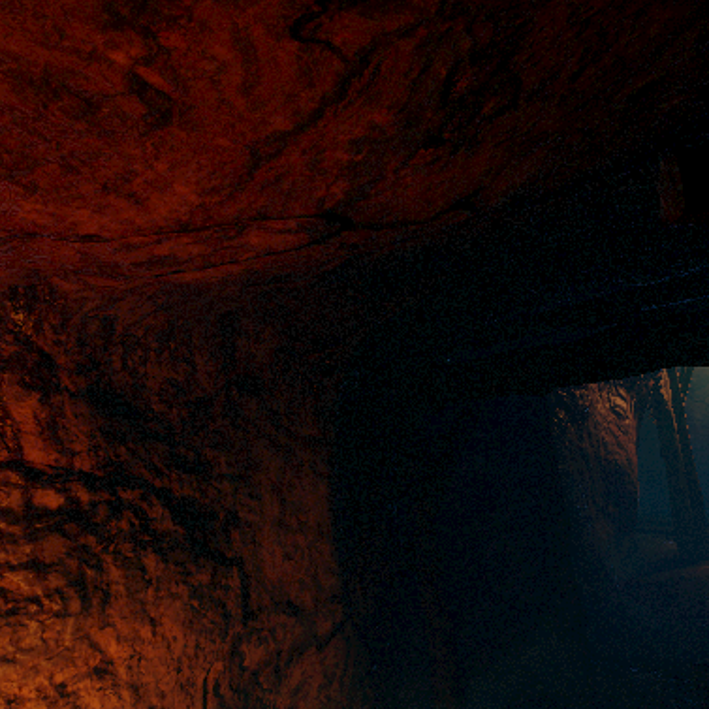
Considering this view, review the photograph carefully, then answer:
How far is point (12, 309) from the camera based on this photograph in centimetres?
325

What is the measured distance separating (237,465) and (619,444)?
794cm

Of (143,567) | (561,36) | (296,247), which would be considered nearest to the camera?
(561,36)

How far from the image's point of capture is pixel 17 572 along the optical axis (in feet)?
11.5

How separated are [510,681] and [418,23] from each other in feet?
24.2

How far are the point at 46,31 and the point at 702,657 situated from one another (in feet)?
29.4

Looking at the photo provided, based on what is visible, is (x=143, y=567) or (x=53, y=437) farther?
(x=143, y=567)

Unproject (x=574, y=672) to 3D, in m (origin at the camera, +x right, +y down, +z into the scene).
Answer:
(2.68, 3.87, 6.91)

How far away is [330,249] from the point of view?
108 inches

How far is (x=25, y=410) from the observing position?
11.0ft

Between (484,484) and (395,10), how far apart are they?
628cm

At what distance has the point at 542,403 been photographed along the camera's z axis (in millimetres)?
7539

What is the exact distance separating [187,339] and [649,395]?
9835 mm

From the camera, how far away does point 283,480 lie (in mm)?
4923

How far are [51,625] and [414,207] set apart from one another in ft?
10.6

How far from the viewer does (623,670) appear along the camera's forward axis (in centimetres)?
711

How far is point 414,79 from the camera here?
1514mm

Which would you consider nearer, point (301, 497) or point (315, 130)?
point (315, 130)

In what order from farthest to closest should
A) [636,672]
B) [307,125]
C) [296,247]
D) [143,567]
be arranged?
[636,672] → [143,567] → [296,247] → [307,125]

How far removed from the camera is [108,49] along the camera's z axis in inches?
51.0

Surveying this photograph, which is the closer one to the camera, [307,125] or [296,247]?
[307,125]

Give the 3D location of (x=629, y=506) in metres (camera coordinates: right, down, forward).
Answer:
(5.03, 2.80, 10.53)

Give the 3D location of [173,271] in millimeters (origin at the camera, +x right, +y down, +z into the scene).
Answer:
(-812, -366, 2830)
